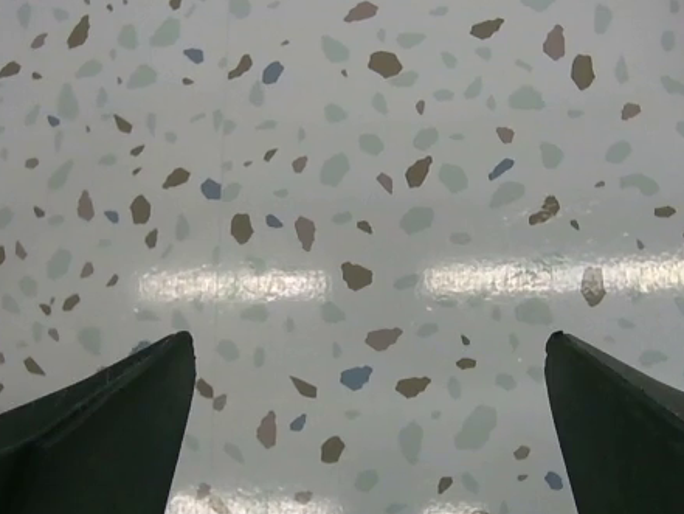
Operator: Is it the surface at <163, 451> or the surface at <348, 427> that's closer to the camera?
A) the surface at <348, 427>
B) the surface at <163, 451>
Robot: B) the surface at <163, 451>
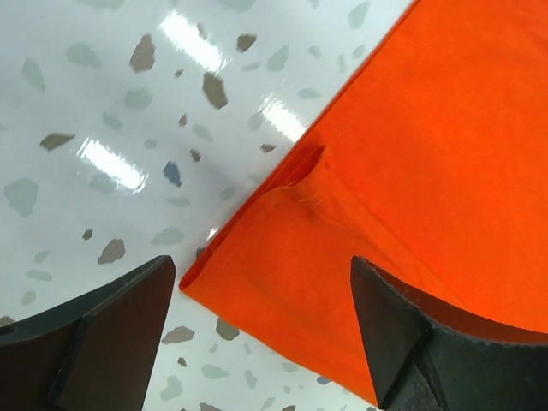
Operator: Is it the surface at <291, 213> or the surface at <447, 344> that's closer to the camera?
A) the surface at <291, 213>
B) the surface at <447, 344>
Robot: B) the surface at <447, 344>
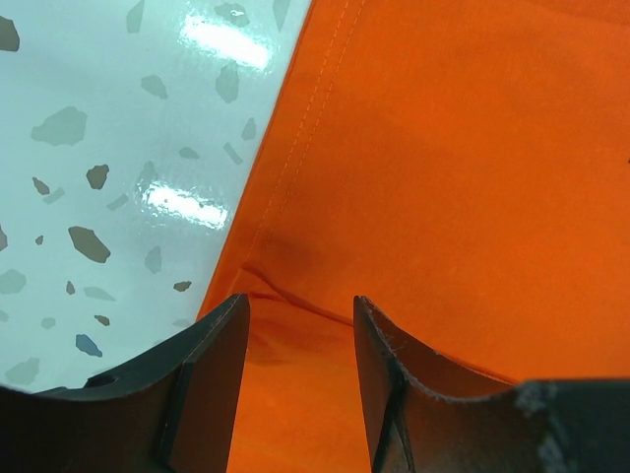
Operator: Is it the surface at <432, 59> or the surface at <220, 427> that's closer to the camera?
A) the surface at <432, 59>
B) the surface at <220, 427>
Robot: B) the surface at <220, 427>
